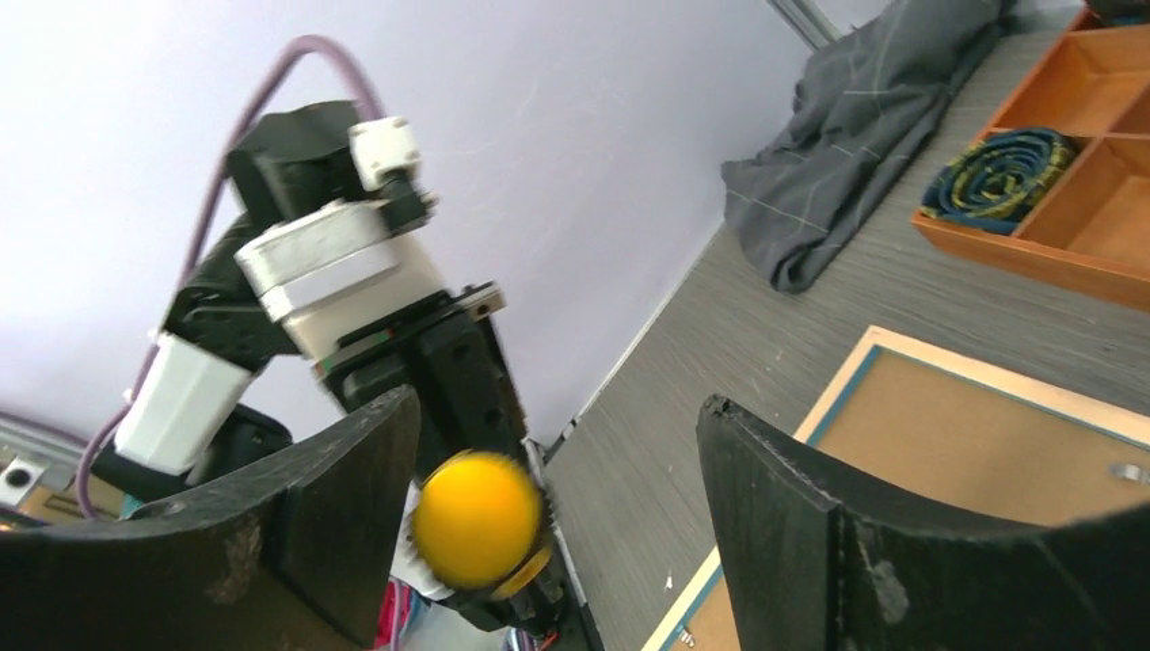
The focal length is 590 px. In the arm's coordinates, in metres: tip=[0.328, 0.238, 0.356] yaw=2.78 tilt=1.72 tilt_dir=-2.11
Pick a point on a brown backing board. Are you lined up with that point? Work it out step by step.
Brown backing board: pixel (956, 427)
Going straight down, the gripper lands: below the image
Error right in the image ≈ 0.036 m
Error up in the image ≈ 0.172 m
Image right, in the arm's axes = (cos(yaw), sin(yaw)) = (cos(2.78), sin(2.78)) = (-0.935, 0.354)
Image up, in the arm's axes = (-sin(yaw), cos(yaw)) = (-0.354, -0.935)
Move = error right × image right + error up × image up = 0.036 × (-0.935, 0.354) + 0.172 × (-0.354, -0.935) = (-0.095, -0.148) m
Target = tip + move = (0.328, 0.238) + (-0.095, -0.148) = (0.233, 0.090) m
Length of the move = √((-0.095)² + (-0.148)²) = 0.176 m
Lined up (within 0.02 m)? 0.176 ≥ 0.02, so no
